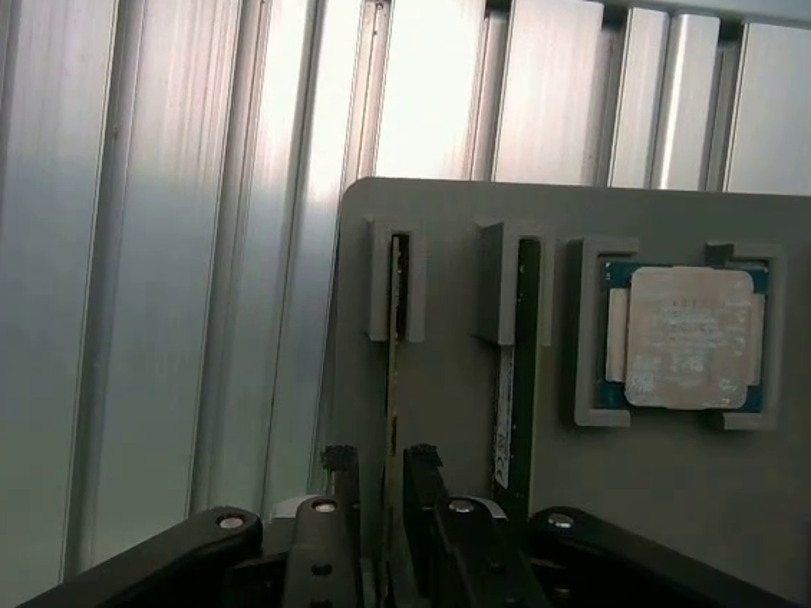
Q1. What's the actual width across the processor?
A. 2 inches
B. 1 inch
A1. A

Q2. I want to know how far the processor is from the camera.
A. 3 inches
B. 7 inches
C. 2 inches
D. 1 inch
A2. B

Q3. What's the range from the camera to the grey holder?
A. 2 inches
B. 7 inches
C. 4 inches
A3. B

